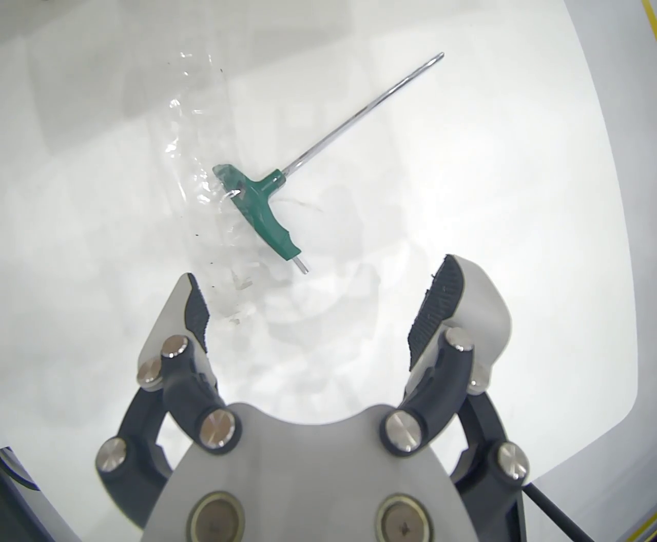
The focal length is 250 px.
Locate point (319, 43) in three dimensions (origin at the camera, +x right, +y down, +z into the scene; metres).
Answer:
(0.001, -0.154, 0.163)

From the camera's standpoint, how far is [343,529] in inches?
1.68

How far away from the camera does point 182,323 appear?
0.09 metres

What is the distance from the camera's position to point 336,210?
176mm

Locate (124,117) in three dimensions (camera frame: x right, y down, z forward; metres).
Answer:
(-0.128, -0.097, 0.155)

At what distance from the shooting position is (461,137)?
17.9cm

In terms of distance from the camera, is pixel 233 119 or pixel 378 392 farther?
pixel 378 392

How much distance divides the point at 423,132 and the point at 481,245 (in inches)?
3.89

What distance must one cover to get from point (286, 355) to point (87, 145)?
0.20 m

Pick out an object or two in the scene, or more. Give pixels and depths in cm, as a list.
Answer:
- green hex key (258, 208): 16.1 cm

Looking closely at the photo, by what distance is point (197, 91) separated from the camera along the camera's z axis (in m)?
0.16

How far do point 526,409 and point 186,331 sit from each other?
11.73 inches

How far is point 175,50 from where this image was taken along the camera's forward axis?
0.503 ft

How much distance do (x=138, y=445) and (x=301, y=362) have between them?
127 millimetres

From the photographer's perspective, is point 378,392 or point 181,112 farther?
point 378,392

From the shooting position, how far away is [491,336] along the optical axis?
2.87 inches

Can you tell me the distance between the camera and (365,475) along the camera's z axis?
50 millimetres

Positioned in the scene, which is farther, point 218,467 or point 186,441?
point 186,441
